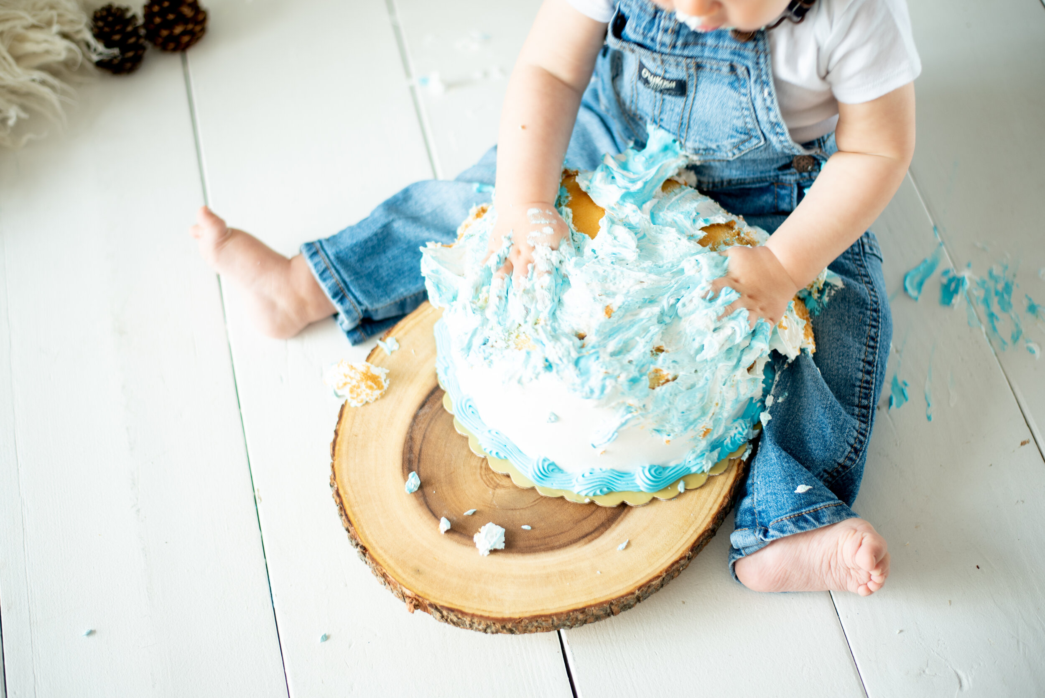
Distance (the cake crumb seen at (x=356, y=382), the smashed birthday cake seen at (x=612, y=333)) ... 21.7 cm
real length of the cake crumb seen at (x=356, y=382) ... 4.7 cm
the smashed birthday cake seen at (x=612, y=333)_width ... 26.1 cm
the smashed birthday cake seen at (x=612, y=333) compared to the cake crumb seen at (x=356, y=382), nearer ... the smashed birthday cake
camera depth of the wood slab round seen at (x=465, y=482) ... 76.6 cm
